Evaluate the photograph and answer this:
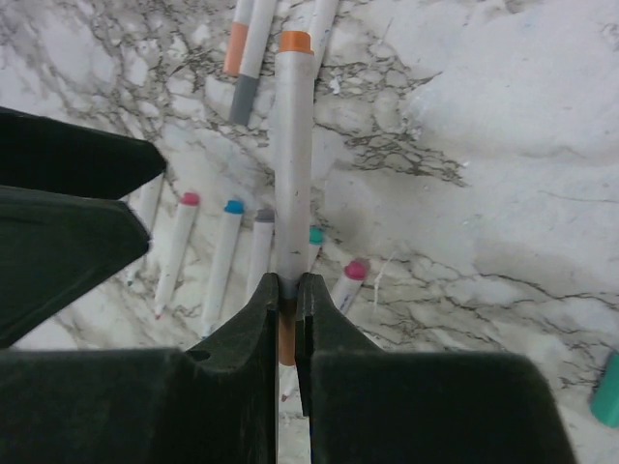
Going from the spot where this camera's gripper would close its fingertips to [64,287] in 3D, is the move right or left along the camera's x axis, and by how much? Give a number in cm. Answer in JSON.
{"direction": "left", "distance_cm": 5.0}

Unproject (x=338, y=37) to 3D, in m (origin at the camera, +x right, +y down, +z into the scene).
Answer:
(0.015, -0.112, 0.215)

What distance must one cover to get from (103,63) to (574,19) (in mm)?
326

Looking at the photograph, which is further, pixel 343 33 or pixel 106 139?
pixel 343 33

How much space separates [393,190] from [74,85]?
304 millimetres

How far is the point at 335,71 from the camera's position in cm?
21.7

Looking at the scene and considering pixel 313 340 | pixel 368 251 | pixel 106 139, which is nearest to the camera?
pixel 313 340

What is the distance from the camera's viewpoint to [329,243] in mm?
232

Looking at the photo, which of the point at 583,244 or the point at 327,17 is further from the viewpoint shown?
the point at 327,17

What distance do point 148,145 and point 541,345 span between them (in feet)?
0.666

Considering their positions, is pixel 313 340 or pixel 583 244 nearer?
pixel 313 340

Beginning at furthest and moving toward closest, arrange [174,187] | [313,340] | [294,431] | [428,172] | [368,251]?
[174,187] > [294,431] > [368,251] > [428,172] > [313,340]

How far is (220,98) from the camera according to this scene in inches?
10.19

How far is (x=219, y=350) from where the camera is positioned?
7.5cm

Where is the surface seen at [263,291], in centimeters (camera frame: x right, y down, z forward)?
(-1.5, 1.8, 12.0)

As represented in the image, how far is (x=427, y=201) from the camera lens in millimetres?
202

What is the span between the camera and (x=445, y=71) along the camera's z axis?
19.0 cm

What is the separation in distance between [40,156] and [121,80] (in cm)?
19.2

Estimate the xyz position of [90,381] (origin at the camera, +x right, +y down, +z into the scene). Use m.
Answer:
(-0.019, 0.013, 0.033)

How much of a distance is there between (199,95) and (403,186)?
0.159 meters

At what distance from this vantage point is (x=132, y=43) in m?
0.293

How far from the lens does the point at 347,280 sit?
0.217 metres

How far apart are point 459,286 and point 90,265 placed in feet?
0.563

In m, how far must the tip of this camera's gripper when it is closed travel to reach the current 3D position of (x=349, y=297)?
0.081

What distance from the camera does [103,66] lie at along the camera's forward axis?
313 millimetres

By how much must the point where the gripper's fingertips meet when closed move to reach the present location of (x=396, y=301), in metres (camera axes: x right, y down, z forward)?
(0.055, 0.020, 0.067)

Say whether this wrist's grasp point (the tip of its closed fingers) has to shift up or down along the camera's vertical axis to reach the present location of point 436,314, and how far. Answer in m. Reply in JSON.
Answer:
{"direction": "down", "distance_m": 0.026}
